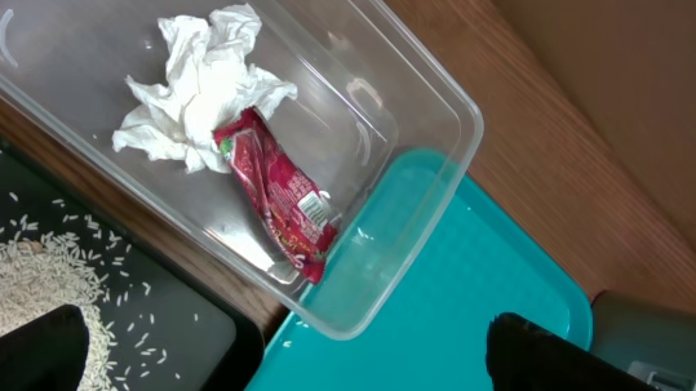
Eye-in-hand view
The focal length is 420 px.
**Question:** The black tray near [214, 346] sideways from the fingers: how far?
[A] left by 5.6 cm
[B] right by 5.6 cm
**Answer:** [A]

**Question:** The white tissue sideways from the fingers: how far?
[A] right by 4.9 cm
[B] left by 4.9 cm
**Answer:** [B]

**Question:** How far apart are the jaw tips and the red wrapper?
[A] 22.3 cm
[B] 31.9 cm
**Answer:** [A]

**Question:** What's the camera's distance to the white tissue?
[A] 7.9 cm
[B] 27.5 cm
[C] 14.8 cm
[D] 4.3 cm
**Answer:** [B]

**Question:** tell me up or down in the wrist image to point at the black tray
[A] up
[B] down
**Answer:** [B]

